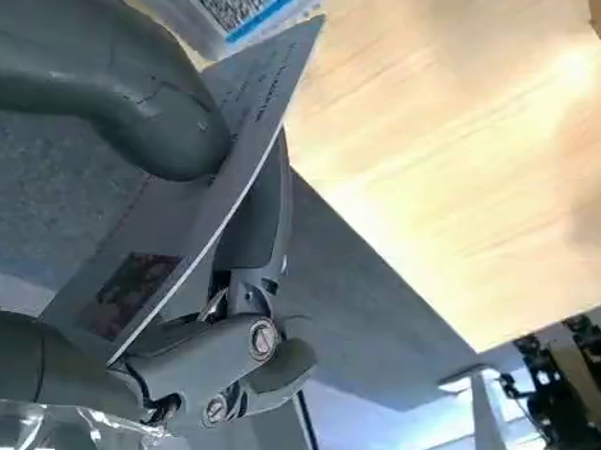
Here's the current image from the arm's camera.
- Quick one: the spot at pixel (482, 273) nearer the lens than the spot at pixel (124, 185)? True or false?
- true
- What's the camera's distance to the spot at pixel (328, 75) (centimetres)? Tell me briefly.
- Approximately 22 cm.
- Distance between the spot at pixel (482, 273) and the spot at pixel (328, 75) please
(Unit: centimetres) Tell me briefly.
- About 24 cm, straight-line.
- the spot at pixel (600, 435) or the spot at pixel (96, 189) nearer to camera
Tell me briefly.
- the spot at pixel (96, 189)
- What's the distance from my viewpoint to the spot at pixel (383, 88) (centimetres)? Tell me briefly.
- Looks like 23 cm.
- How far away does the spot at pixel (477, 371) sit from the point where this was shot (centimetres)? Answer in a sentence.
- The spot at pixel (477, 371) sits about 347 cm away.
